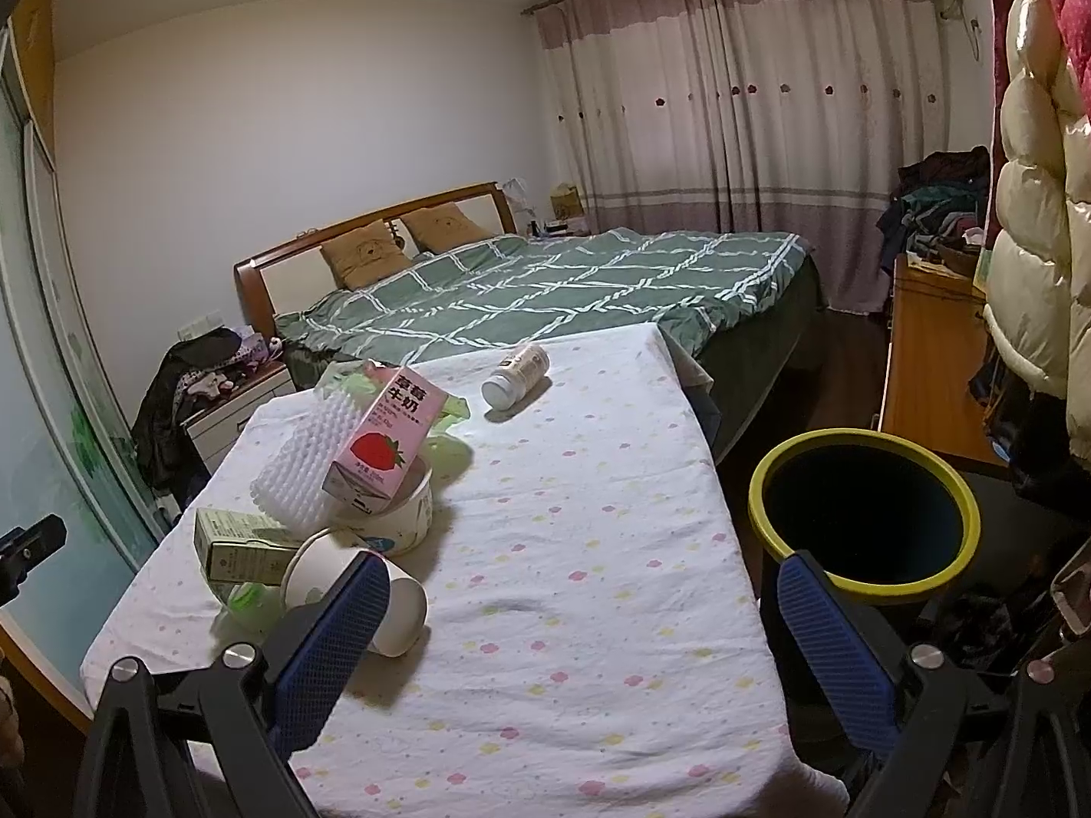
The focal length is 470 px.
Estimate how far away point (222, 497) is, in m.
0.457
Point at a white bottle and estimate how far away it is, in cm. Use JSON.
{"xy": [525, 364], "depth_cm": 52.9}
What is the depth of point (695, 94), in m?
2.470
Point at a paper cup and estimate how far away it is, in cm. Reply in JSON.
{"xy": [328, 552], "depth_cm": 27.1}
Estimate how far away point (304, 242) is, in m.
2.085
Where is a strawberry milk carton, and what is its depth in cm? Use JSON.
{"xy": [367, 472], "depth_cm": 29.4}
